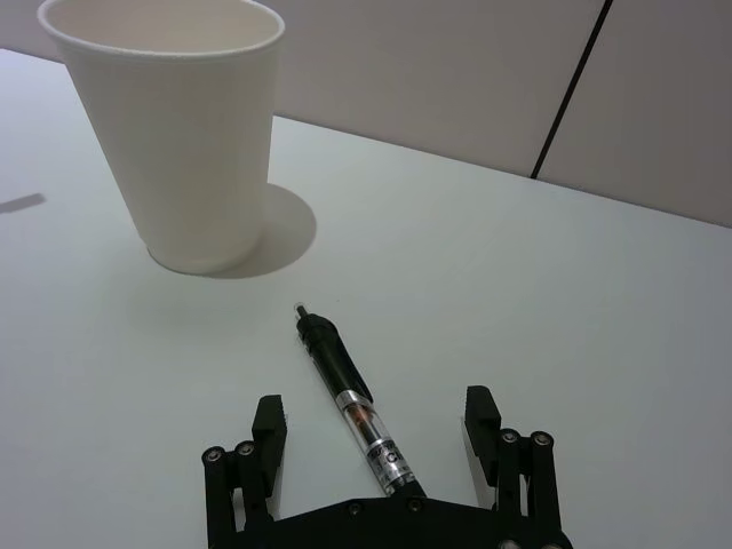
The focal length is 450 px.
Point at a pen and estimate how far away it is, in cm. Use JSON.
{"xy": [318, 334], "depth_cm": 20.7}
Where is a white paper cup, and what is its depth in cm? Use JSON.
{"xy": [174, 74], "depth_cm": 15.1}
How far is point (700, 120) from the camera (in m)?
0.279
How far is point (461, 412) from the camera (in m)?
0.200
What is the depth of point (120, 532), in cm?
15.9
